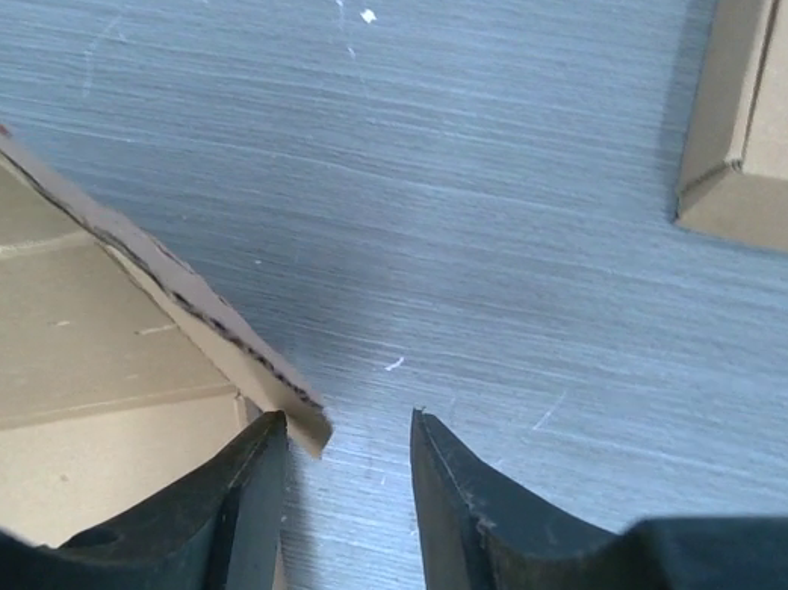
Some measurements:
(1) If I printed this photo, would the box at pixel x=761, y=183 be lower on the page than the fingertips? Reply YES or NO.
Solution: NO
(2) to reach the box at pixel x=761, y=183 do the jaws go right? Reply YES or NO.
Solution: YES
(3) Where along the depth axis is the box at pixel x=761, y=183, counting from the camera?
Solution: 28.3 cm
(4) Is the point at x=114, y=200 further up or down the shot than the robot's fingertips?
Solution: up
